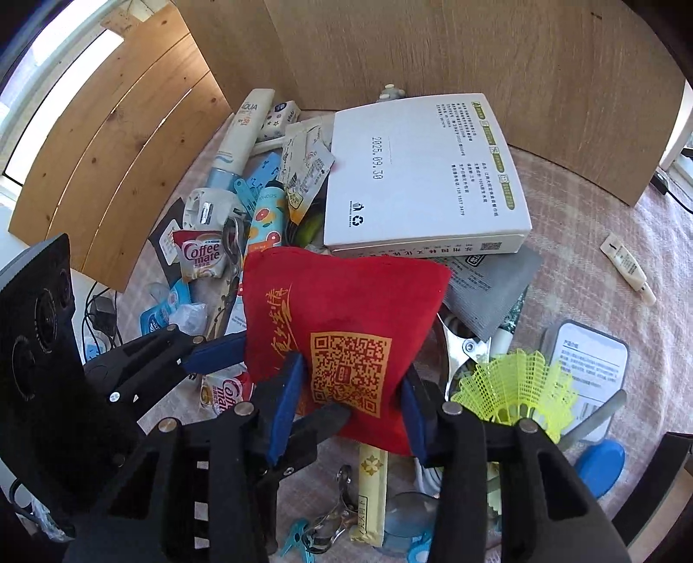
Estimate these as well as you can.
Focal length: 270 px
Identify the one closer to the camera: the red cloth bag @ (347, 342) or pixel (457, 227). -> The red cloth bag @ (347, 342).
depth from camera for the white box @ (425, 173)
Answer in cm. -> 14.1 cm.
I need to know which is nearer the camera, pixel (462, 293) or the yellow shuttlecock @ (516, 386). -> The yellow shuttlecock @ (516, 386).
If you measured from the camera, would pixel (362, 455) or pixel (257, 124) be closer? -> Pixel (362, 455).
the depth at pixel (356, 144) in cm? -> 16.4 cm.
